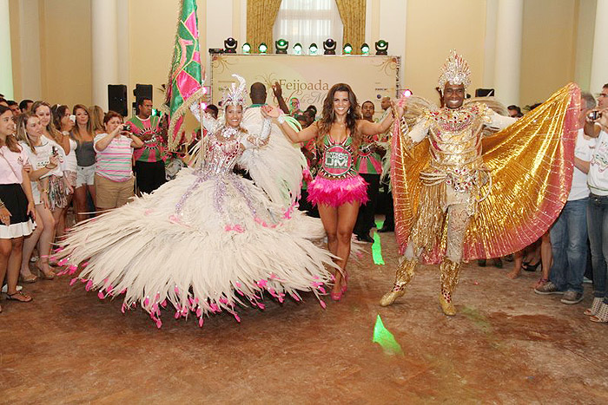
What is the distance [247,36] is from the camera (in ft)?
46.8

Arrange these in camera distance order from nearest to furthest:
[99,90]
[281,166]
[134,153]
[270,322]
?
[270,322] < [281,166] < [134,153] < [99,90]

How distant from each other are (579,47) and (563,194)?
1097 cm

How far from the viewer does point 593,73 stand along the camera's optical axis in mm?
7824

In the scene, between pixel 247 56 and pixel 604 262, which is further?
pixel 247 56

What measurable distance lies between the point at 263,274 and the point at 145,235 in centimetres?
96

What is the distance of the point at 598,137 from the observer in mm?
4625

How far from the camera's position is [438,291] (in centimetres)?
544

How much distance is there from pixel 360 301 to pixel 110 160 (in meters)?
3.25

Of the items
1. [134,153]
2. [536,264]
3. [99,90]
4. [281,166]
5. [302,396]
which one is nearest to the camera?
[302,396]

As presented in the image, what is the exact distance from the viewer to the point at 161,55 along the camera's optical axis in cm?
1418

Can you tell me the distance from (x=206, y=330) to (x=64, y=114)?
11.2 feet

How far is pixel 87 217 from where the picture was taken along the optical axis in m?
7.72

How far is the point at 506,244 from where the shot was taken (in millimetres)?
4895

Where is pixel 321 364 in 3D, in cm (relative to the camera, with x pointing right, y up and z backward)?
(11, -100, -377)

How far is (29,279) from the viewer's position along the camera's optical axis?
220 inches

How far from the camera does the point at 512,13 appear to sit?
12.6 meters

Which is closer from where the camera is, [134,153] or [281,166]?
[281,166]

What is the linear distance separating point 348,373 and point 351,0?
12.1 m

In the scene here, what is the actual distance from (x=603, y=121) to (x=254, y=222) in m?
2.73

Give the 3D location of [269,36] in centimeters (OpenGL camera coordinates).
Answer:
(-81, 390, -1435)

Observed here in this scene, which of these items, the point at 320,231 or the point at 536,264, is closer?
the point at 320,231

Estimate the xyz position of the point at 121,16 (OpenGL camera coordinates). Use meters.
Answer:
(-4.15, 4.22, -13.84)
